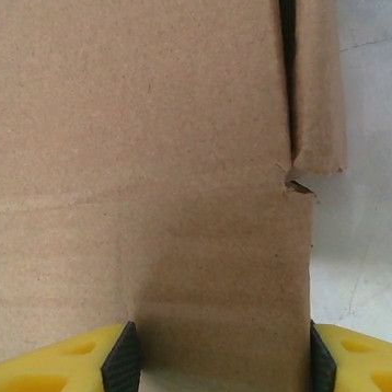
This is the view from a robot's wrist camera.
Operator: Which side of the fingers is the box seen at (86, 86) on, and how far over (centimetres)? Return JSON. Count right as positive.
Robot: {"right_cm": -3.3}
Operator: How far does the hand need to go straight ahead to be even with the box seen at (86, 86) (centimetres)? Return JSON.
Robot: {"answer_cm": 3.9}
